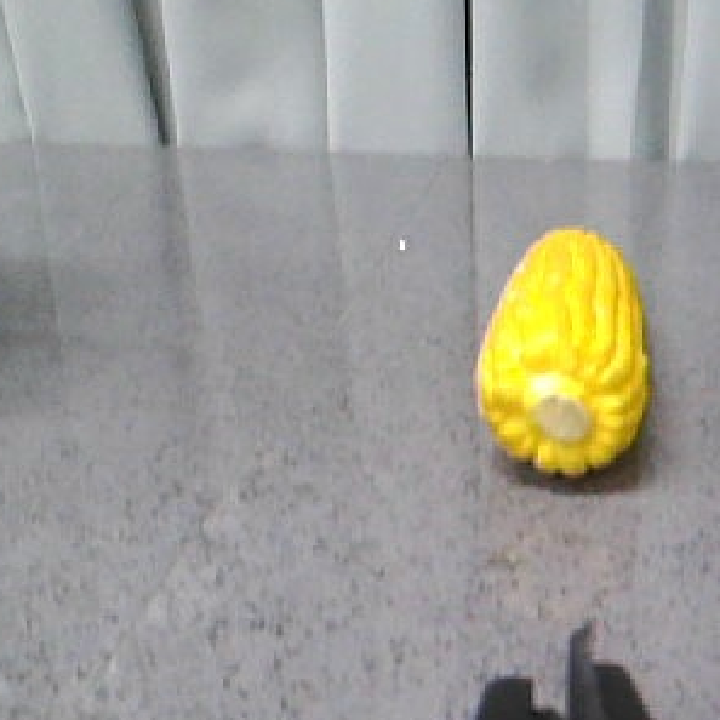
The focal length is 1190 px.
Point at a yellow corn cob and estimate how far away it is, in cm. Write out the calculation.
Location: (563, 357)
Opposite edges: (481, 352), (646, 352)
Apparent size = 646 − 481 = 165 px
True size ≈ 4.9 cm
Depth = focal length × true size / apparent size = 1190 × 4.9 / 165 = 35.3 cm
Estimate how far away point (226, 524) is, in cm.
33.3
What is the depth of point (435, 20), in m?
0.719
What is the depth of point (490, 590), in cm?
30.3
